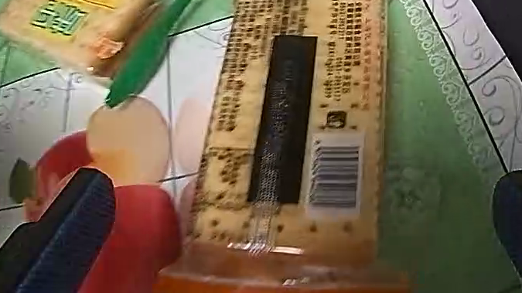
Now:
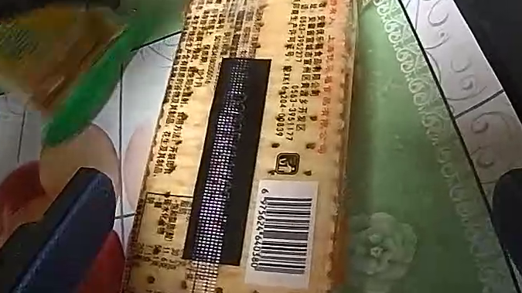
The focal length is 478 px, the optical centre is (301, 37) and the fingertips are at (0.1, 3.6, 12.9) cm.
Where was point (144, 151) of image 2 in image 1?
[200, 116]
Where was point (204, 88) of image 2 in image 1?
[258, 60]
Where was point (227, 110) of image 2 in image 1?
[281, 77]
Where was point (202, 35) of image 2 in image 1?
[253, 17]
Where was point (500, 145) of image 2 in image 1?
[506, 105]
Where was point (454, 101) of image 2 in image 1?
[467, 71]
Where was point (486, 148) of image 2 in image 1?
[495, 108]
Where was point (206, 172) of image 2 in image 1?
[265, 128]
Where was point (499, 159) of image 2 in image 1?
[506, 117]
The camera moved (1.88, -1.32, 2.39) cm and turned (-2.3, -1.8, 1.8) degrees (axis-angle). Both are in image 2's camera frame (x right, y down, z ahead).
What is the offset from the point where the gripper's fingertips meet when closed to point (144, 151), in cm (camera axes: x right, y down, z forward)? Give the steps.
In image 1: (200, 116)
Lens distortion: too large to triangulate
Estimated depth ≈ 15.0 cm
Right of the camera ≈ -5.2 cm
Down from the camera ≈ 3.8 cm
From the fingertips = (right, down, depth) - fingertips = (-5.2, 3.8, 15.0) - (0.1, 3.6, 12.9) = (-5.3, 0.2, 2.1) cm
Between the fingers? no
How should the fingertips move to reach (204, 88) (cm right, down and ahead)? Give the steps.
In image 1: (258, 60)
Lens distortion: small
Without the rotation = (258, 60) rotated by (2.3, 1.8, -1.8) degrees = (274, 42)
Shift in x = 274 - 204 = 70 px
Pixels from centre = 274 - 301 = -27 px
Depth = (focal length · move right - pixels from centre · move ahead) / shift = (478 · 1.88 - (-27) · 2.39) / 70 = (898.64 - (-64.53)) / 70 = 963.17 / 70 = 13.8 cm
Right of the camera = (x - centre x) · depth / focal length = (204 - 301) · 13.8 / 478 = -2.8 cm
Down from the camera = (y - centre y) · depth / focal length = (88 - 37) · 13.8 / 478 = 1.5 cm
From the fingertips = (right, down, depth) - fingertips = (-2.8, 1.5, 13.8) - (0.1, 3.6, 12.9) = (-2.9, -2.1, 0.9) cm
Between the fingers? no
